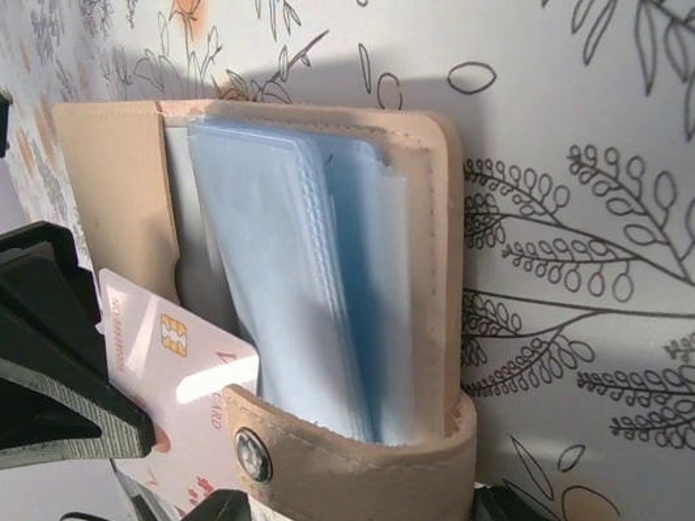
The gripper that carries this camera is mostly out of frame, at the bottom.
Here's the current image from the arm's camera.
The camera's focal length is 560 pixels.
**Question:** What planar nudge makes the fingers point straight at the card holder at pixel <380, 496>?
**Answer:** 0.2 cm right, then 1.3 cm up

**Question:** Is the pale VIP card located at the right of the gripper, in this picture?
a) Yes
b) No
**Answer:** b) No

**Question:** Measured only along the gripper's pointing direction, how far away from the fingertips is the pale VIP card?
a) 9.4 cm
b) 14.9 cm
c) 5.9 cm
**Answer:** c) 5.9 cm

